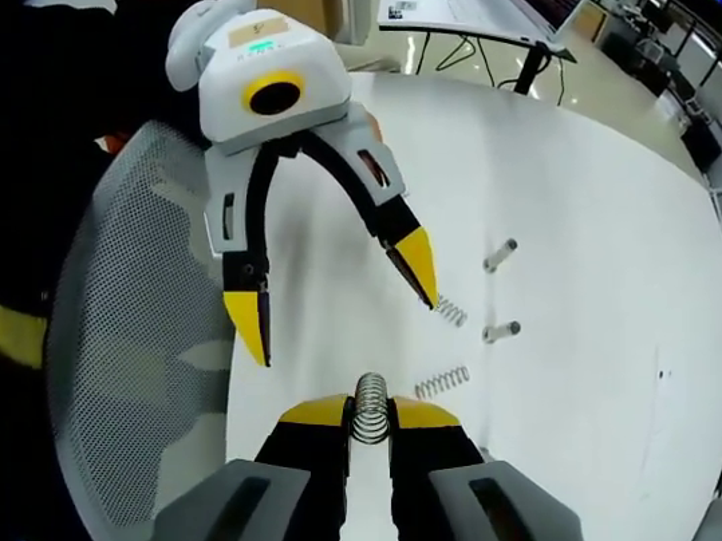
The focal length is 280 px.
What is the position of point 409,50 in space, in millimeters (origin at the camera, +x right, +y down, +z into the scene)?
(346, -1623, 1604)

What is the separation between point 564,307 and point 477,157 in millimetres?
220

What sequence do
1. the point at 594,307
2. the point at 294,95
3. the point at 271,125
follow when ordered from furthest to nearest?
the point at 594,307
the point at 271,125
the point at 294,95

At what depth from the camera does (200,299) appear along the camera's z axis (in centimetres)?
27.1

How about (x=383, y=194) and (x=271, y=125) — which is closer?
(x=271, y=125)

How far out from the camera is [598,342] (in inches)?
9.72

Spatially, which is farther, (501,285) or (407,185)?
(407,185)

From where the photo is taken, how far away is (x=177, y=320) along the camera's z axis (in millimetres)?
243

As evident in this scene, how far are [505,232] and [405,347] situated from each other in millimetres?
176

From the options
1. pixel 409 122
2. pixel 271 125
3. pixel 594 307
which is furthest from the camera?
pixel 409 122

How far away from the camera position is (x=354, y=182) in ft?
0.523

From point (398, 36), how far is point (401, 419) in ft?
8.305

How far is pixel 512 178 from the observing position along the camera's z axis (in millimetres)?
322

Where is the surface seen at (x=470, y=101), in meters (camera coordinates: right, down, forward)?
(0.176, -0.276, 0.376)

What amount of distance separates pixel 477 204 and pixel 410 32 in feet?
7.856

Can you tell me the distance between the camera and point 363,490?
0.216 meters

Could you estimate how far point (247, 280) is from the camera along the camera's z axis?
0.480 ft

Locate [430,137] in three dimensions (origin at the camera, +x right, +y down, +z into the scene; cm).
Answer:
(9.4, -18.2, 34.8)

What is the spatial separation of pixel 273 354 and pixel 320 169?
225 mm

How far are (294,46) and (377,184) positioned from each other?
89 mm

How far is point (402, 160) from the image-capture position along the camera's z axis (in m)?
0.336

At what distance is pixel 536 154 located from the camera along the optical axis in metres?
0.337
